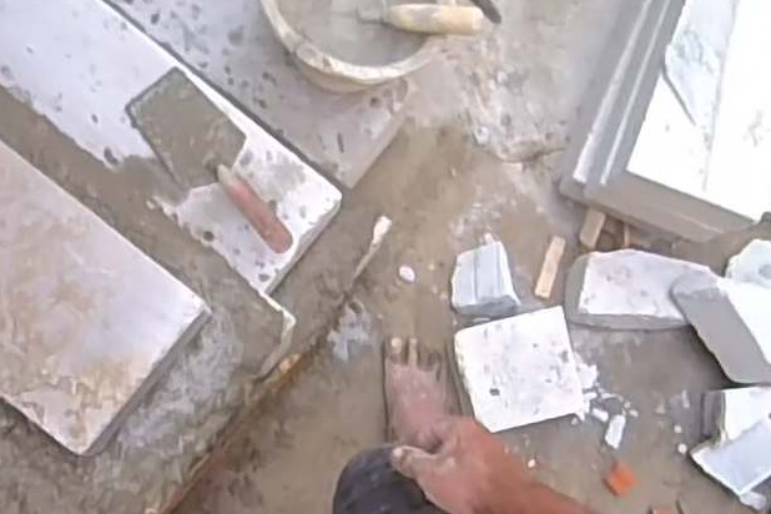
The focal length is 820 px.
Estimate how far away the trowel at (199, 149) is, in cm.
108.7
